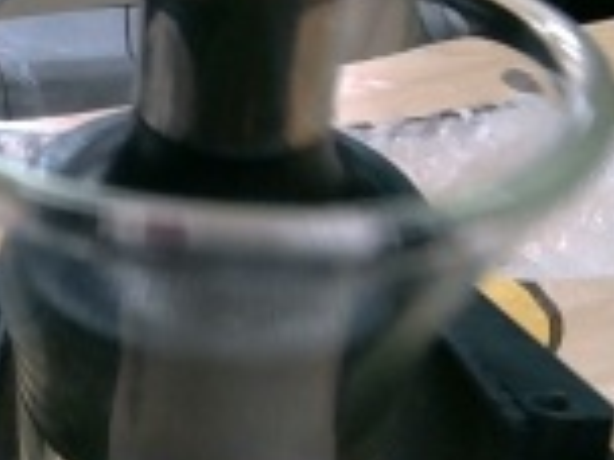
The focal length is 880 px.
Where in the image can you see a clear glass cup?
(236, 296)

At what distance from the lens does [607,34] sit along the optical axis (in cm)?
55.4

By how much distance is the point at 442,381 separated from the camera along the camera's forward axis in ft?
0.29

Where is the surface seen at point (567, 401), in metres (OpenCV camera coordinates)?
(0.022, 0.015, 0.080)

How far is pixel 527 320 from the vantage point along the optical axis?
8.83 inches

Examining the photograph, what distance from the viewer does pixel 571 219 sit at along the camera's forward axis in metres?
0.21

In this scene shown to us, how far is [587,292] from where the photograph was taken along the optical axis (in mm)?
228

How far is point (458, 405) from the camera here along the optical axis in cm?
8.6

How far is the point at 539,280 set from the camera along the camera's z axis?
8.65 inches

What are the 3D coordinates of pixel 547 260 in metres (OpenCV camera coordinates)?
(0.052, 0.007, 0.213)

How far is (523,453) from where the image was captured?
78 millimetres
